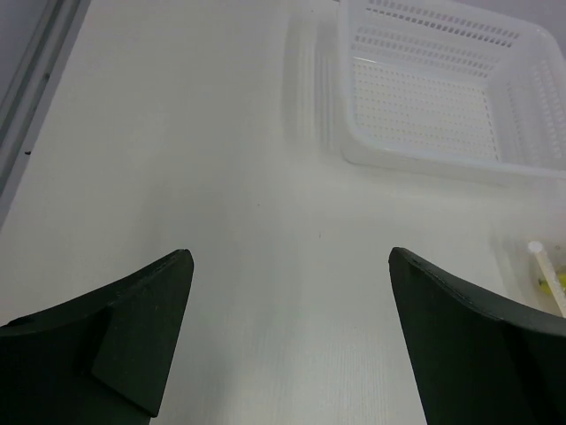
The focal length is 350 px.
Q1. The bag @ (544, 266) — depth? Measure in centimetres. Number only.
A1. 47.2

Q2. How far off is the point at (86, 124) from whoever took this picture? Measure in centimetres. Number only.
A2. 41.8

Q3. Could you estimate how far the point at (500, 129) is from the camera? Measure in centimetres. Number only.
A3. 55.7

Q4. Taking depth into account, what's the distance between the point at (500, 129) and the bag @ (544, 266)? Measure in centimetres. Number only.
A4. 22.6

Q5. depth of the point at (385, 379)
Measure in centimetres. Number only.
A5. 39.2

